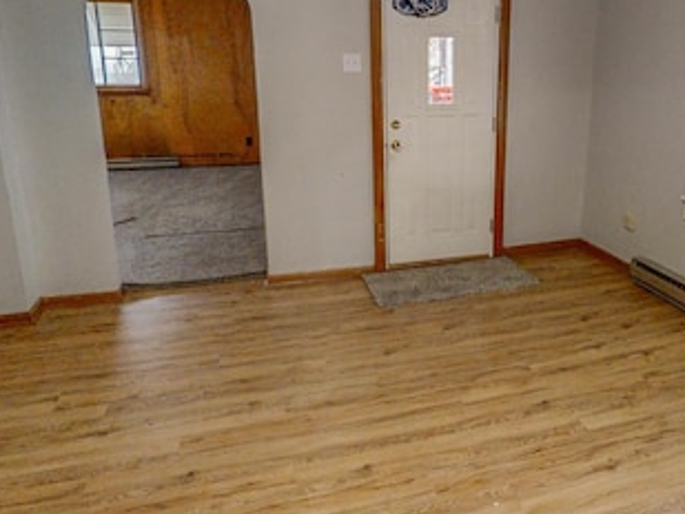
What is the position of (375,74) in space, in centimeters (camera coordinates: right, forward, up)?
(24, 399, 122)

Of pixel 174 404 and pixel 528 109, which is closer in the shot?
pixel 174 404

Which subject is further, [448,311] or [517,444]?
[448,311]

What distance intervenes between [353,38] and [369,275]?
5.33ft

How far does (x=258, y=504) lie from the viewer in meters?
2.34

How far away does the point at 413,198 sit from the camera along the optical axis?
14.3 feet

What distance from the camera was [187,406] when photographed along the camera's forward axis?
118 inches

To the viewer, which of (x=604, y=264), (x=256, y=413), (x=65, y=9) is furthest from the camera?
(x=604, y=264)

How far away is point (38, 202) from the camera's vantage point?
157 inches

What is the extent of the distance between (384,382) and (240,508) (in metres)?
0.94

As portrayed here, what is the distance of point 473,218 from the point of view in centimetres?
448

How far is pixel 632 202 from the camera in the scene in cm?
398

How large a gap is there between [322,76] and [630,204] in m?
2.30

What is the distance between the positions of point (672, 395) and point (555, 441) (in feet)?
2.27

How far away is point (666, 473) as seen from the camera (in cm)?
222

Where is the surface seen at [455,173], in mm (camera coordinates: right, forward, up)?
(847, 4341, 613)

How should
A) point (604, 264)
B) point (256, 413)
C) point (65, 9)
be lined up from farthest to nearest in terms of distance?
point (604, 264) → point (65, 9) → point (256, 413)

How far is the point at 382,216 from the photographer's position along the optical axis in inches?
170

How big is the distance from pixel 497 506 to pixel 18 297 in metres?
2.99

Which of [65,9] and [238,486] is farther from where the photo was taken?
[65,9]

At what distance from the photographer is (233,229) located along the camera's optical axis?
5623 millimetres

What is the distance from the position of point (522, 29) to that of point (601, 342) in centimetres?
228

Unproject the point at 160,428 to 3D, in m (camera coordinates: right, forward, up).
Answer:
(-0.73, 2.83, -0.71)
